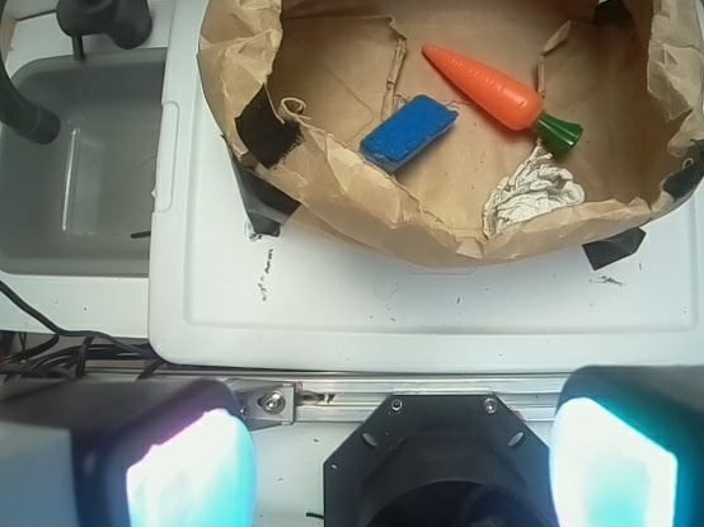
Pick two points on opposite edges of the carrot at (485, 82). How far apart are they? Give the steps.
Actual size ≈ 11.5 cm
Edges: (436, 46), (571, 146)
Apparent size = √((571 - 436)² + (146 - 46)²) = 168 px
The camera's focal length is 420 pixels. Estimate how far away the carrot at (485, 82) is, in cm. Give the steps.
Depth = focal length · actual size / apparent size = 420 · 11.5 / 168 = 28.8 cm
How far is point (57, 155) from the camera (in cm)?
32.3
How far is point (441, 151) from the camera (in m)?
0.291
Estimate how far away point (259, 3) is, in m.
0.195
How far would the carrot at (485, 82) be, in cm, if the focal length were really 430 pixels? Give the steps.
Depth = focal length · actual size / apparent size = 430 · 11.5 / 168 = 29.4 cm
